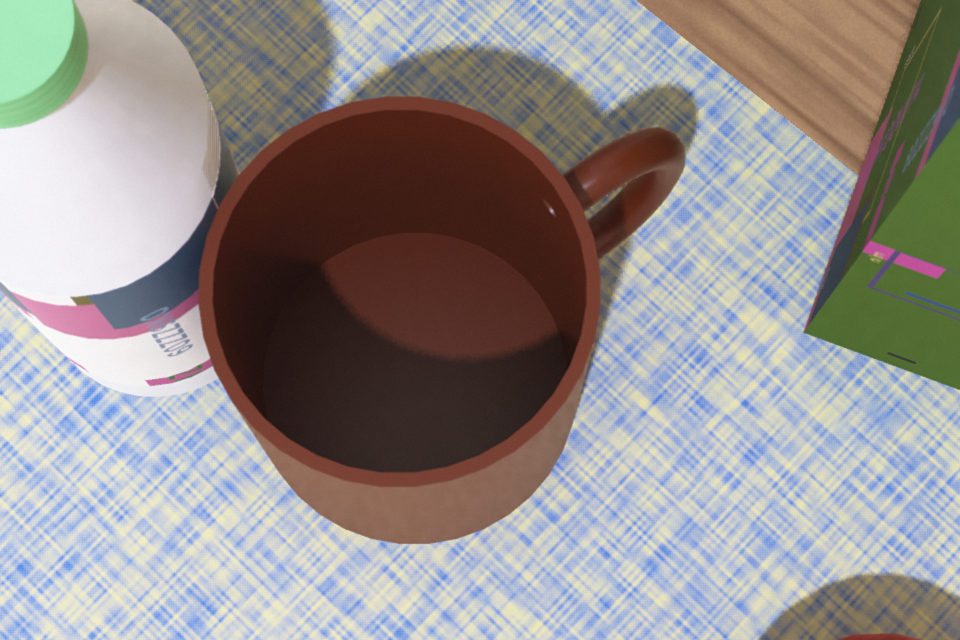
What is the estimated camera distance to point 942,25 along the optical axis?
453 millimetres

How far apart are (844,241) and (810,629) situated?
0.10 metres

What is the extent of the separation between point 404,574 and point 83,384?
98 millimetres

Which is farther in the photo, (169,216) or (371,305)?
(371,305)

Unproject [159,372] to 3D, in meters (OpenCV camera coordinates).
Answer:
(-0.079, 0.013, 0.494)

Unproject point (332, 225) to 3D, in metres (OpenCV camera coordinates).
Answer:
(-0.037, -0.024, 0.501)

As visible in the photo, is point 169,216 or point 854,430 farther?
point 854,430

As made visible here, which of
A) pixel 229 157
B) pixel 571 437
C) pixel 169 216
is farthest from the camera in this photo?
pixel 571 437

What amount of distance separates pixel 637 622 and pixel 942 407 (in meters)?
0.10

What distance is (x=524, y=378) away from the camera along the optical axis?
0.52 metres

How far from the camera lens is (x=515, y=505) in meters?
0.51

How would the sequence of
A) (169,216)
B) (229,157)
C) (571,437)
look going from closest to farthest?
(169,216) < (229,157) < (571,437)

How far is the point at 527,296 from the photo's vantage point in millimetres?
524

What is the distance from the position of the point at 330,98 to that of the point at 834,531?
177 millimetres

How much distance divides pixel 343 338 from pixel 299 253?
0.03 metres

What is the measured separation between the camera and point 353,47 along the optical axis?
54.4cm

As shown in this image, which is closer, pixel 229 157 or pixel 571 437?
pixel 229 157

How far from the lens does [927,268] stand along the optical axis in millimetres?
438

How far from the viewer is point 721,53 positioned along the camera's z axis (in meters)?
0.54

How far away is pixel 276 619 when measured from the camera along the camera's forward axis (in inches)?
20.07

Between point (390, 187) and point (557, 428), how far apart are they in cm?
8.1

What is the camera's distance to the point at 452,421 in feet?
1.70

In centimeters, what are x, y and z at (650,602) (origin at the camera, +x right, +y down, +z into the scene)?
(4.4, 7.2, 51.1)
